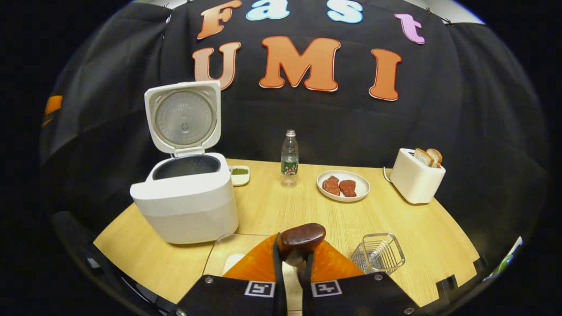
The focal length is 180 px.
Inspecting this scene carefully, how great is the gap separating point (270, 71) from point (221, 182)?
64.9 cm

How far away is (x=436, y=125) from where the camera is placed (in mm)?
642

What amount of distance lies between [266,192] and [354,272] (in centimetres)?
53.7

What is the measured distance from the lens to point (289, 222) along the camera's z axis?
17.48 inches

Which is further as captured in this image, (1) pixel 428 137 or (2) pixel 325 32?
(1) pixel 428 137

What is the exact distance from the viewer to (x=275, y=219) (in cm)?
46.2

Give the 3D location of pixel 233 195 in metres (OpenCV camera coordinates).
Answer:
(-0.101, 0.088, 0.346)

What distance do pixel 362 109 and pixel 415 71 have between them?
41.2cm

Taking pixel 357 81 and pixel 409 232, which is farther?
pixel 357 81

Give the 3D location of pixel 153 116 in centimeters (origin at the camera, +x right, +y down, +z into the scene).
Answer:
(-38.9, -14.3, 40.1)

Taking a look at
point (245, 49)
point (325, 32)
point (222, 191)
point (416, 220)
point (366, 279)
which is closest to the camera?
point (366, 279)

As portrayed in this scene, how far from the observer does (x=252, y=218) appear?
465 mm

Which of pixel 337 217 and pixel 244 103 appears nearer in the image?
pixel 337 217

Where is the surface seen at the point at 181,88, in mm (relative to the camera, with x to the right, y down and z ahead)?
(-284, -221, 388)

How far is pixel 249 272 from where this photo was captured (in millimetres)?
81

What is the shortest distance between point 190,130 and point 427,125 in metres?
1.084

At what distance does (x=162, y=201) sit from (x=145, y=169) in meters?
0.943

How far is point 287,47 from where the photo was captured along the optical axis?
0.644 metres

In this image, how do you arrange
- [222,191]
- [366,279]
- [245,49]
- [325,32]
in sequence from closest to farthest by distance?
[366,279] → [222,191] → [325,32] → [245,49]

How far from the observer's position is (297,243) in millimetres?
99

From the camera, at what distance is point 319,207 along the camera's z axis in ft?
1.662

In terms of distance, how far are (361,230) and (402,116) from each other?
66.8cm

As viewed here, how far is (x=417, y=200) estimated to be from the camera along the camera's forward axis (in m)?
0.439
